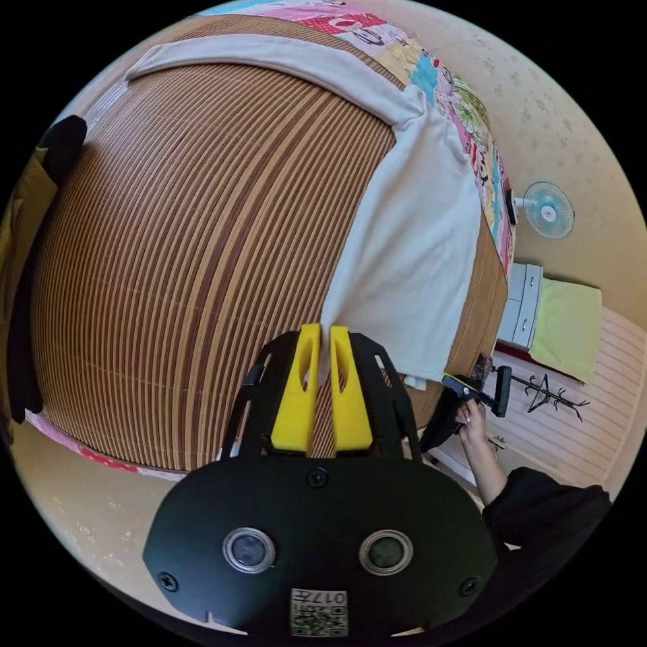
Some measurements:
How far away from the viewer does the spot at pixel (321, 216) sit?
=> 0.213 m
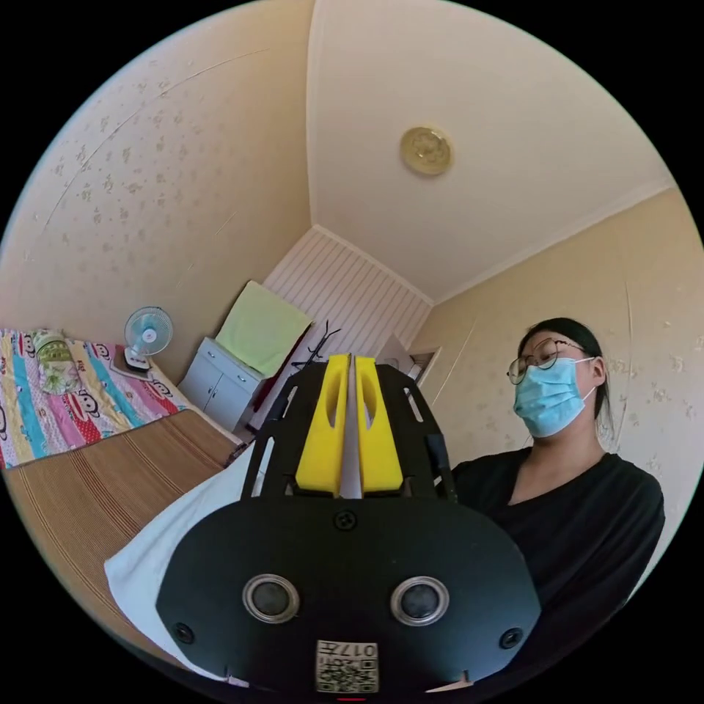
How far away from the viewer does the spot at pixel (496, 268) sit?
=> 1.927 m
